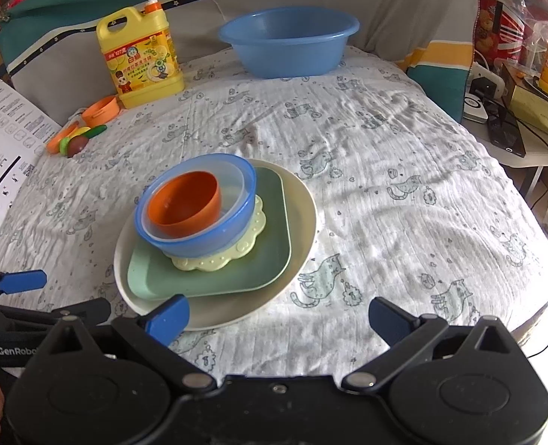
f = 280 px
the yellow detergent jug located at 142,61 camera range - 17.6 inches
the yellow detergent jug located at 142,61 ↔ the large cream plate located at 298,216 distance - 18.9 inches
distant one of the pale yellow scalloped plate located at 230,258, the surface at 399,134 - The surface at 399,134
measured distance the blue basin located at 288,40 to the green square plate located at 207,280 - 14.8 inches
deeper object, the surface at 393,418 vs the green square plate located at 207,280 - The green square plate located at 207,280
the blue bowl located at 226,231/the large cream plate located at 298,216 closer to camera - The blue bowl
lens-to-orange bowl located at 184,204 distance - 9.7 inches
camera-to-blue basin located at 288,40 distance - 14.7 inches
